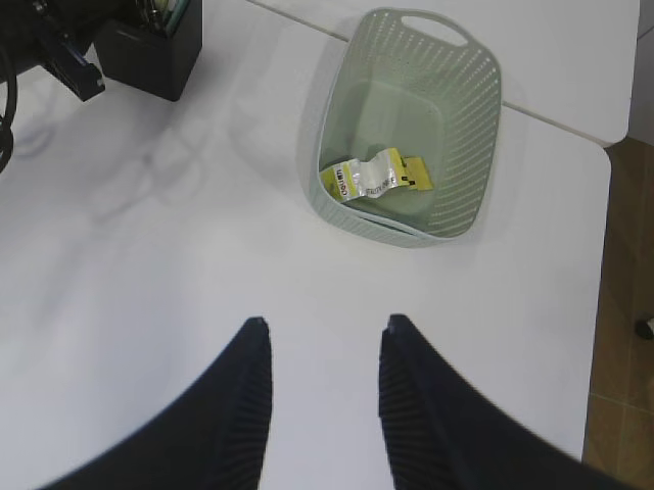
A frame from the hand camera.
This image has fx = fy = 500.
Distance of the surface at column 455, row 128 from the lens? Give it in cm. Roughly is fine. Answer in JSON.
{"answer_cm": 53}
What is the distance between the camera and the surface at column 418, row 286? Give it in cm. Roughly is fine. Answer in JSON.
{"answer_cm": 50}
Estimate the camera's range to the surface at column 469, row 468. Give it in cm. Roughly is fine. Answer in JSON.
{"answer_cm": 6}
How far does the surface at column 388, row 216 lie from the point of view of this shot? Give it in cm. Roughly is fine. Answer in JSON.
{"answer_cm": 51}
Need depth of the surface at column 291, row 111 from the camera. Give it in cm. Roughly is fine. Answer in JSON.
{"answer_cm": 52}
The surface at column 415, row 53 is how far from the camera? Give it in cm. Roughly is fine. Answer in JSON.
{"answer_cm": 51}
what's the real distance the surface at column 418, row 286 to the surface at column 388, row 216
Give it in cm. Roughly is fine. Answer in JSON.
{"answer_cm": 8}
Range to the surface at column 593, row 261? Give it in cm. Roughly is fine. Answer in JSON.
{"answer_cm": 55}
